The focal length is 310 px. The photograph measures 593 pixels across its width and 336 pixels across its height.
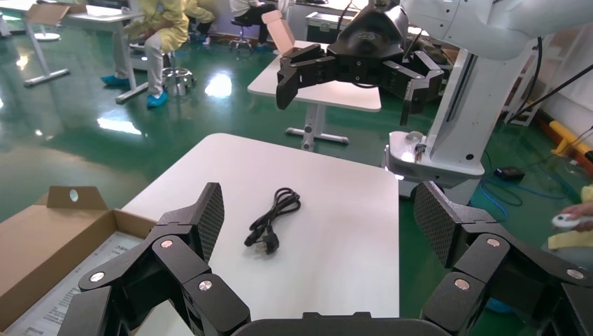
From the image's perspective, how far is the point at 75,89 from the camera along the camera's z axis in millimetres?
3136

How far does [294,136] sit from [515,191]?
5.832 feet

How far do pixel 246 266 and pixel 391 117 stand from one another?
298.5cm

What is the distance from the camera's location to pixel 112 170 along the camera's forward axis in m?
2.044

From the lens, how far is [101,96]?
3.034m

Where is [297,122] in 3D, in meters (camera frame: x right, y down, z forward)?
(0.002, -0.469, 2.883)

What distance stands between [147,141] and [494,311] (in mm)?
2500

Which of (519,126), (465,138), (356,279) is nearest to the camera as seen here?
(356,279)

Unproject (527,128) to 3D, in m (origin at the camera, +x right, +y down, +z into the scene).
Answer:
(2.553, -0.481, 3.342)

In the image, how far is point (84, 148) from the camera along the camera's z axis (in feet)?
7.318

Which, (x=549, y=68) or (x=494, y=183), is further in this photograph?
(x=549, y=68)

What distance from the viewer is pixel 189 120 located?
2.758 m

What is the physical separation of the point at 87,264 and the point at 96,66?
4.158 metres

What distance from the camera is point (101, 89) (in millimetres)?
3194

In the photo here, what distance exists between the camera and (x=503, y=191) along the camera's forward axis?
2262 millimetres

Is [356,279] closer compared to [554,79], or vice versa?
[356,279]

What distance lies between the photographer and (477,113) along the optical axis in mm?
1637
